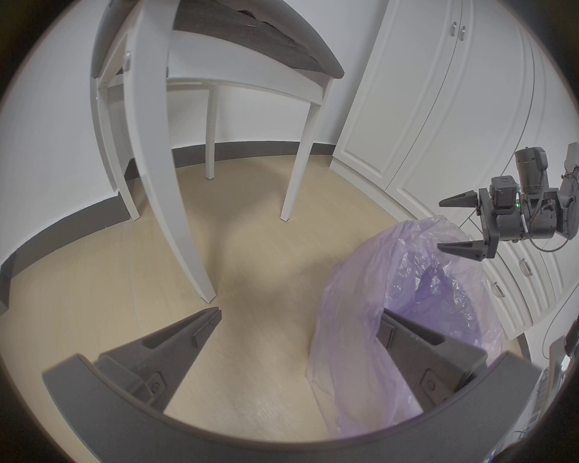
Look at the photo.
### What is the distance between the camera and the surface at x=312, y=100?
About 23.2 cm.

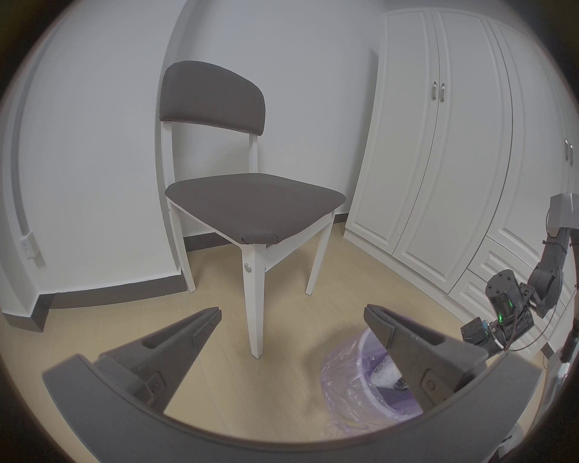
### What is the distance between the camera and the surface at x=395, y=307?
About 60.6 cm.

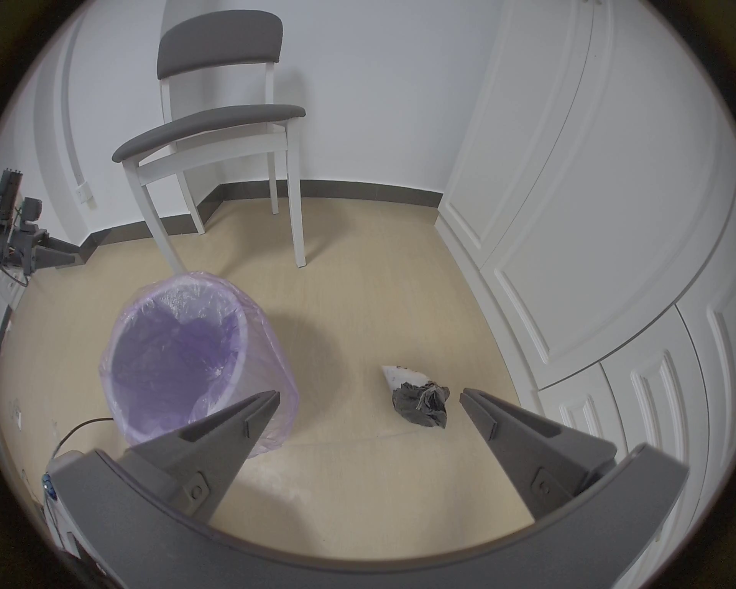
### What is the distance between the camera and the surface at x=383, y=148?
About 78.1 cm.

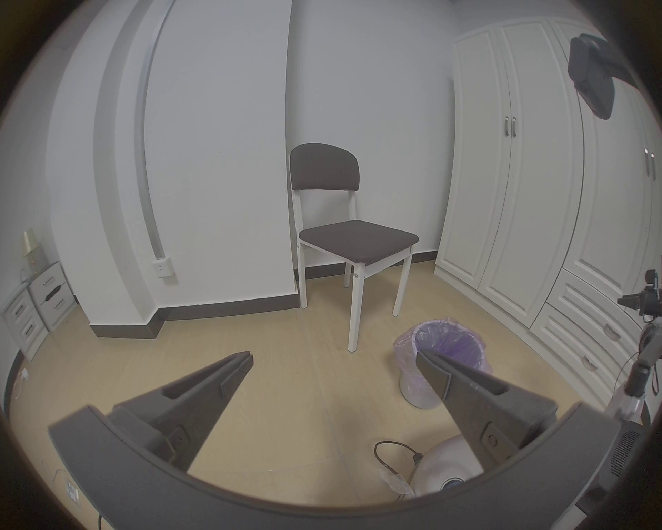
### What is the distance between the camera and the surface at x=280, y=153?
About 62.5 cm.

